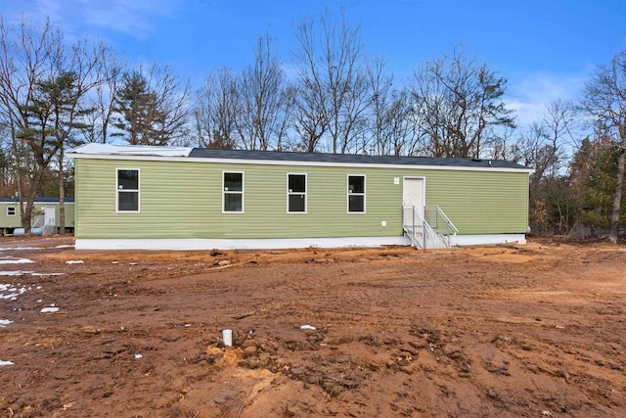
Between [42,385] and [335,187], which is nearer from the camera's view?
[42,385]

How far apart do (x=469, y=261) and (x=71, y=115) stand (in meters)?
22.2

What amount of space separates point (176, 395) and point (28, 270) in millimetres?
7131

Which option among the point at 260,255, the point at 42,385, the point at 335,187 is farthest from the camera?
the point at 335,187

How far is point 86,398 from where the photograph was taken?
247 centimetres

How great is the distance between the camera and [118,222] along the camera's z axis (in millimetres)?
10688

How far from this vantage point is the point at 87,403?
95.0 inches

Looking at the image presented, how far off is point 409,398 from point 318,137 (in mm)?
22125

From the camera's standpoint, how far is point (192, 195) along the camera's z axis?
11.2m

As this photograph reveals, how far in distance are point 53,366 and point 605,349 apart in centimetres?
491

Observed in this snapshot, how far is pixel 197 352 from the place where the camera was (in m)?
3.24

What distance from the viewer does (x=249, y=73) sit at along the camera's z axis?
79.3ft

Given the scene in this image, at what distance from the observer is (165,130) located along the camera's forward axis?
23734 mm

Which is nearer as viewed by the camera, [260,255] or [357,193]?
[260,255]

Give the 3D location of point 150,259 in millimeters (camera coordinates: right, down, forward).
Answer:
(-4211, 1315, 9445)

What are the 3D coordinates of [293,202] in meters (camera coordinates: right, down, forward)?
(-0.63, -0.22, 12.00)

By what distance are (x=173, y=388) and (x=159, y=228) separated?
29.9 feet

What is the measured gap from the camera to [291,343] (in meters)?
3.50

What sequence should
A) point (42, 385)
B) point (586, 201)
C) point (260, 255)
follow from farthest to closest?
point (586, 201) > point (260, 255) > point (42, 385)

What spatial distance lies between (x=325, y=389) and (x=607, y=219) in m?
17.0

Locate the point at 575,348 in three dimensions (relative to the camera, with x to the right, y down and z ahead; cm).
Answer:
(252, 133, 350)

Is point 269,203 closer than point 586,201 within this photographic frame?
Yes

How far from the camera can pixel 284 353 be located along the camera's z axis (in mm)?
3250
